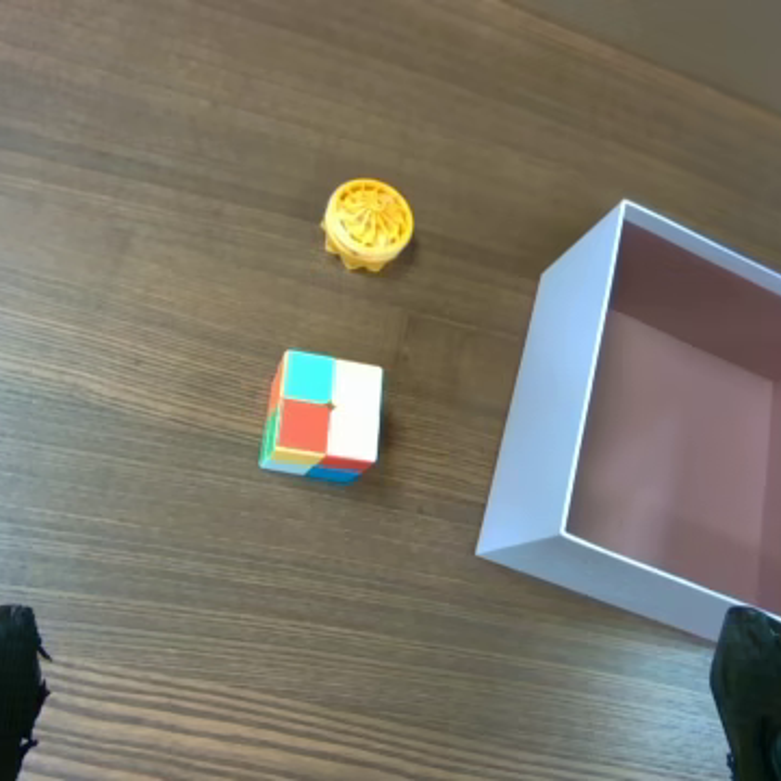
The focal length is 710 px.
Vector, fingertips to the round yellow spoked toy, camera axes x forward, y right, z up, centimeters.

31.2, -0.6, 13.3

